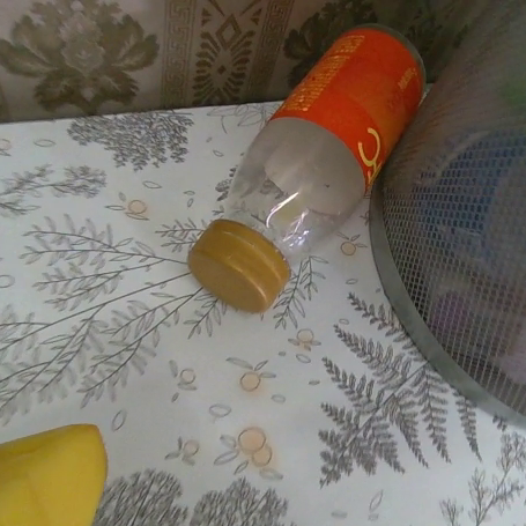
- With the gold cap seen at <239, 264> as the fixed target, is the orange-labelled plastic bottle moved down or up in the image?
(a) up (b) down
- b
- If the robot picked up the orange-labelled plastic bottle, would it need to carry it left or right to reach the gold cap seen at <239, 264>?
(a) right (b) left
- b
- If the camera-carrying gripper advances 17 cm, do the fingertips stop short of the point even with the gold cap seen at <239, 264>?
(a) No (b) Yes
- a
